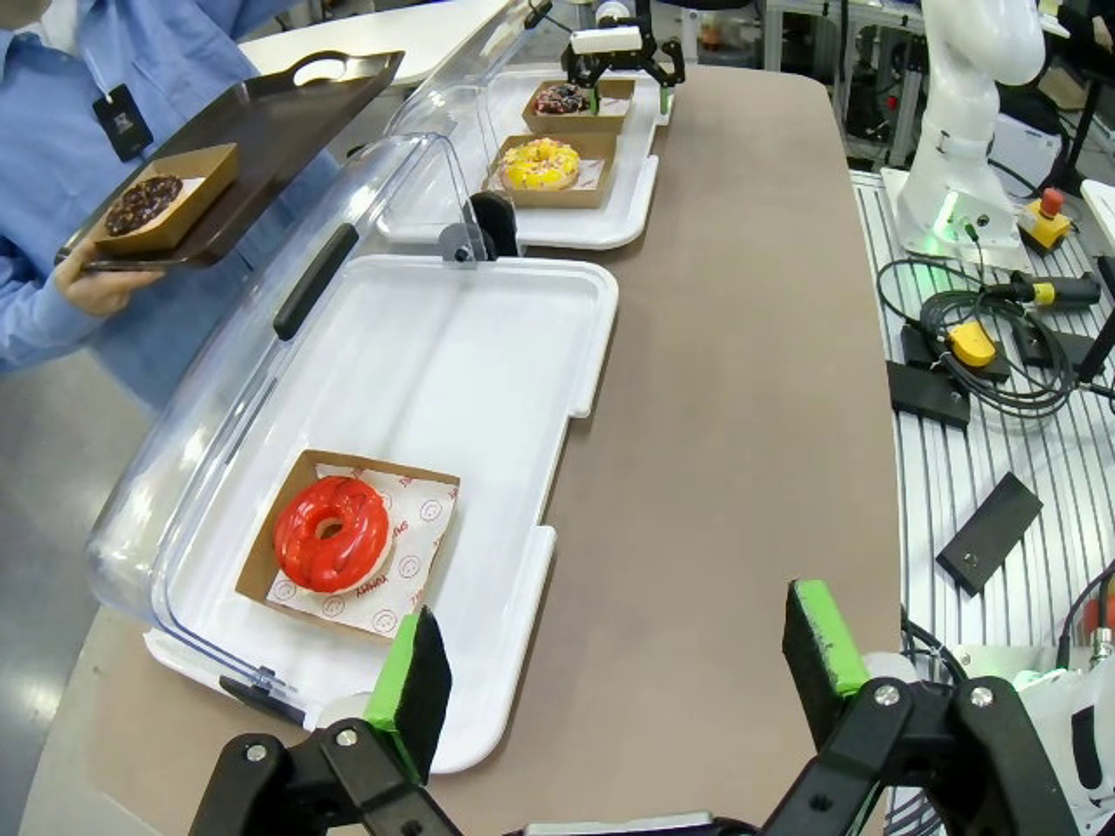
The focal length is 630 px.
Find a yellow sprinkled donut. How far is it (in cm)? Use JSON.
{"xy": [544, 164], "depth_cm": 69.6}
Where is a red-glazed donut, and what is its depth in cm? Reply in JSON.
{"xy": [326, 558], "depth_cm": 41.7}
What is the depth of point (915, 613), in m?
0.519
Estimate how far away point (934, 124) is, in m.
0.711
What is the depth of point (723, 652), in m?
0.390
